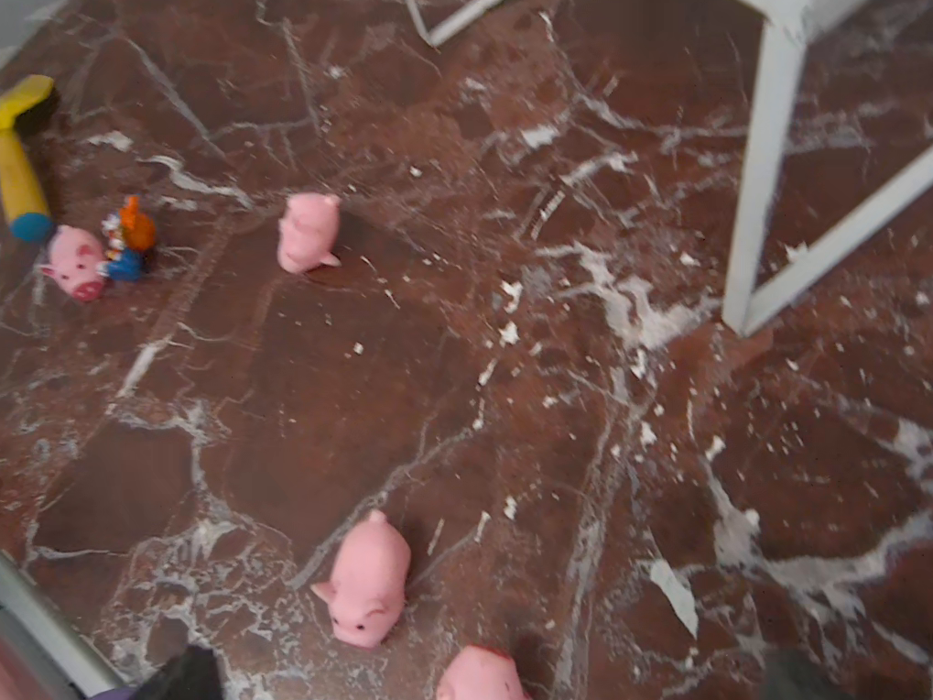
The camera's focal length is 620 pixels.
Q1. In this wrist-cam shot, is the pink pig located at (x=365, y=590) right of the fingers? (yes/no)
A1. No

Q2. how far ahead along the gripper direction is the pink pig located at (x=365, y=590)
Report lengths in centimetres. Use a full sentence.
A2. The pink pig located at (x=365, y=590) lies ahead of the gripper tips, along the gripper axis, by 11.7 centimetres.

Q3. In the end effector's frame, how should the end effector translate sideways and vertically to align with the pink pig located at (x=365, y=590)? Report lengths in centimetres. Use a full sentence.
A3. It's 4.4 centimetres to the left and 11.6 centimetres down in the gripper's frame.

